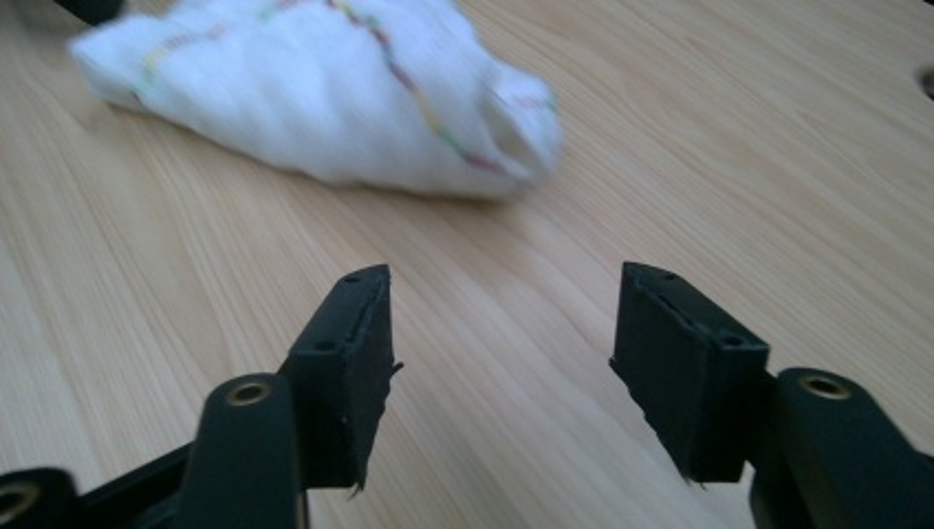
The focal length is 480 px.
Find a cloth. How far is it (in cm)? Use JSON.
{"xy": [331, 93], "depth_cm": 17.1}
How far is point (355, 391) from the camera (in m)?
0.073
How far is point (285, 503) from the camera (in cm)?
4.9
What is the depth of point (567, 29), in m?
0.275
